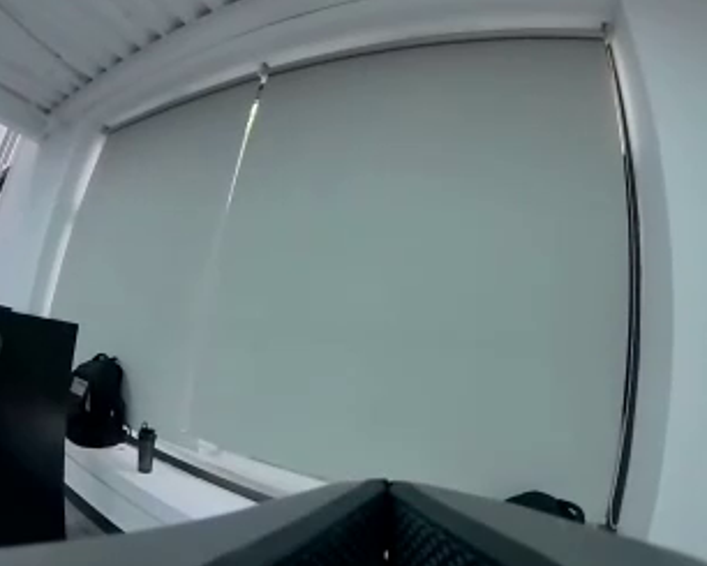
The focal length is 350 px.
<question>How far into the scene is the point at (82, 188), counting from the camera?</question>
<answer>~2.47 meters</answer>
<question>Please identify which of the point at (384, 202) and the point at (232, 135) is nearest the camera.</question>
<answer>the point at (384, 202)</answer>
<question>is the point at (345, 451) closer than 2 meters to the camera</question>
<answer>yes</answer>
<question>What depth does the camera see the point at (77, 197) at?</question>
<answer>~2.45 meters</answer>
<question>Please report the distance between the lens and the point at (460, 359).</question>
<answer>~1.08 meters</answer>
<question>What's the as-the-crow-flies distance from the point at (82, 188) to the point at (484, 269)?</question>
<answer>~3.06 meters</answer>
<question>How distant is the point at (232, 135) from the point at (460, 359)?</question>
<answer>~1.63 meters</answer>
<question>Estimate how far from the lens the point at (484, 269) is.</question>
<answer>~1.12 meters</answer>
